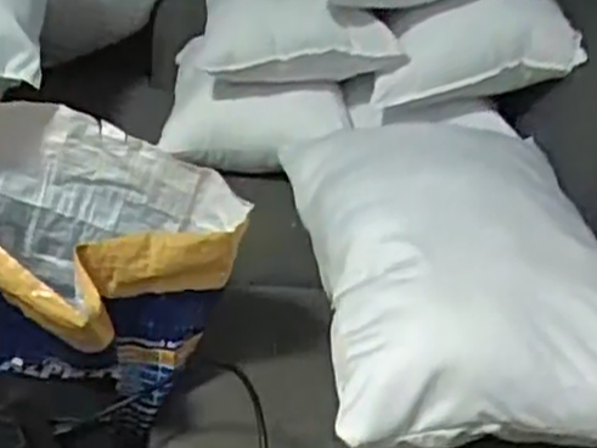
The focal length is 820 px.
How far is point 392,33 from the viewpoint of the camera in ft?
3.590

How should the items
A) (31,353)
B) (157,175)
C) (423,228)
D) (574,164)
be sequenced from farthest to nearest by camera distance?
(574,164)
(423,228)
(157,175)
(31,353)

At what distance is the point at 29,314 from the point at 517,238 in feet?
1.567

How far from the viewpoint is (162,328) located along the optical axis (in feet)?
2.373

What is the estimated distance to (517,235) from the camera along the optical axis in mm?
843

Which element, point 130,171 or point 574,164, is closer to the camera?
point 130,171

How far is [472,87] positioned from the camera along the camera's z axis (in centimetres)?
111.2

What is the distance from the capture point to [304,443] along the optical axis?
0.739m

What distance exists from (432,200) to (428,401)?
24.0 centimetres

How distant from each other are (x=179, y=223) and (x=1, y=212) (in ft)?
0.572

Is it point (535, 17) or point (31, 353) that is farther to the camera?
point (535, 17)

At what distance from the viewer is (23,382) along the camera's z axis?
0.694m

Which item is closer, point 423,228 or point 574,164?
point 423,228

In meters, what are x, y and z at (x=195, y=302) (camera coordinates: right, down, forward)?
(-0.092, 0.069, 0.723)

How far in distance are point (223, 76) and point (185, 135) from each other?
0.406ft

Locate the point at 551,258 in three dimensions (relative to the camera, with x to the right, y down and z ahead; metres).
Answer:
(0.233, 0.034, 0.826)

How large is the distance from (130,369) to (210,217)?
162 millimetres

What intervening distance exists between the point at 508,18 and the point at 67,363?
717mm

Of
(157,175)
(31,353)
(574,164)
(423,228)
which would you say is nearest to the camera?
(31,353)

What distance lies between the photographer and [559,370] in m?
0.724

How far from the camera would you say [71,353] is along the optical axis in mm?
656

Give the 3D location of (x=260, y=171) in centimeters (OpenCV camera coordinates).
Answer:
(-5.4, -7.4, 116.3)

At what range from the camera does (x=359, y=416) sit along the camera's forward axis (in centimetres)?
69.9
